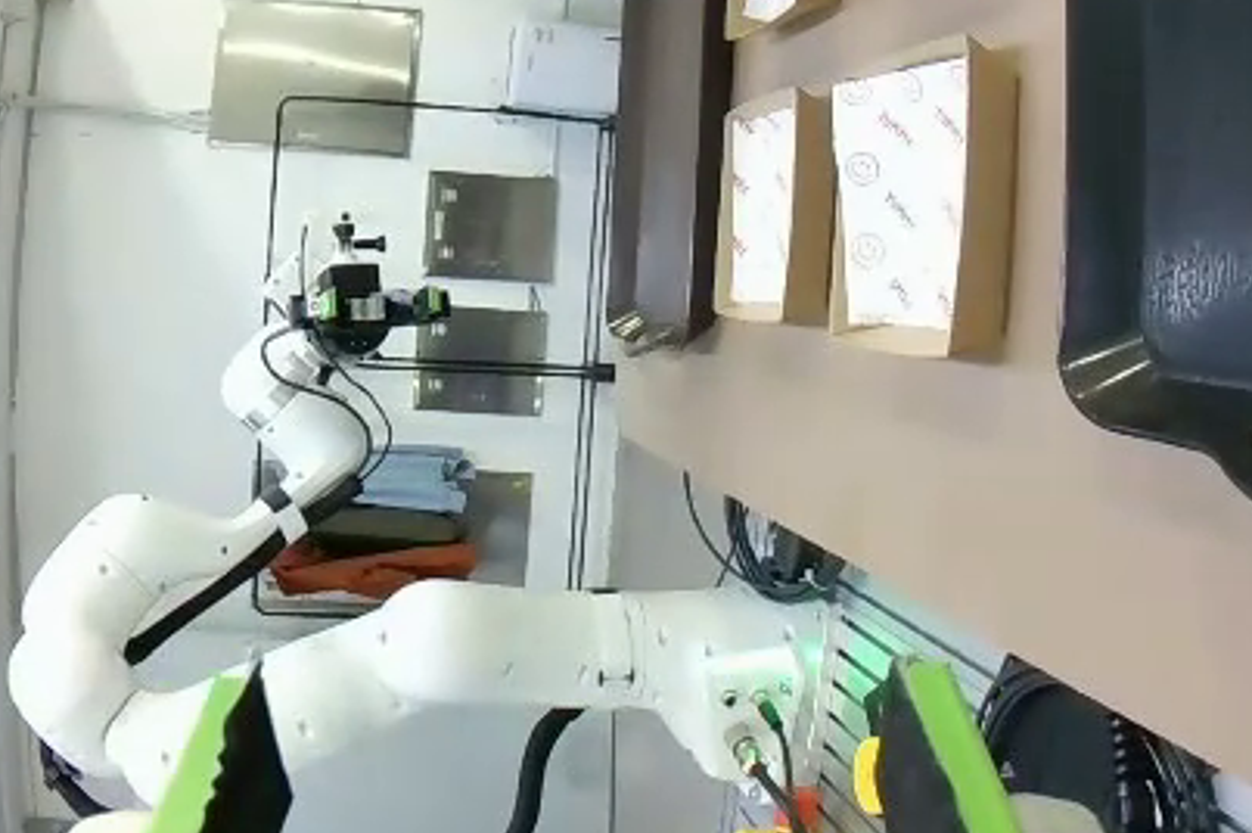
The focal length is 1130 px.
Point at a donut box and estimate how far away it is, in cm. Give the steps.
Pixel: (775, 265)
Edge pixels: (773, 94), (773, 321)
Size in pixels = 321 − 94 = 227 px
True size ≈ 15.1 cm
Distance = focal length × true size ÷ size in pixels = 1130 × 15.1 ÷ 227 = 75.2 cm
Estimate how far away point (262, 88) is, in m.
4.29
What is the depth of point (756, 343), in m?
0.78
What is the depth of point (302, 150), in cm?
433.0
